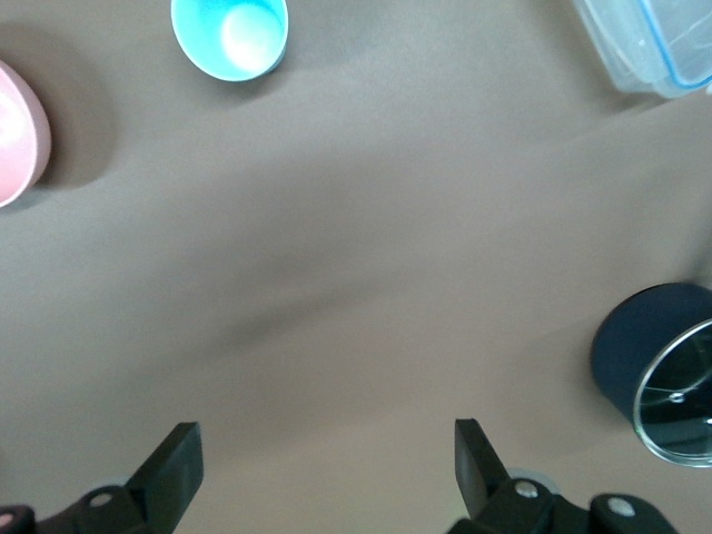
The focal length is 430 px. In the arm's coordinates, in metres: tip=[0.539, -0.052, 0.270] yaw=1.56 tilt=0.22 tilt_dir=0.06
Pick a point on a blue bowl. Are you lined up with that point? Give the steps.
Blue bowl: at (234, 39)
Going straight down, the gripper lands at: (340, 239)
Error right in the picture ≈ -0.085 m
Error up in the picture ≈ 0.175 m
Picture right, in the arm's axes = (cos(yaw), sin(yaw)) = (cos(1.56), sin(1.56)) = (0.011, 1.000)
Picture up, in the arm's axes = (-sin(yaw), cos(yaw)) = (-1.000, 0.011)
Move = error right × picture right + error up × picture up = -0.085 × (0.011, 1.000) + 0.175 × (-1.000, 0.011) = (-0.176, -0.083) m
Goal = tip + move = (0.539, -0.052) + (-0.176, -0.083) = (0.363, -0.135) m
Length of the move = √((-0.176)² + (-0.083)²) = 0.195 m
Lined up (within 0.02 m)? 0.195 ≥ 0.02, so no
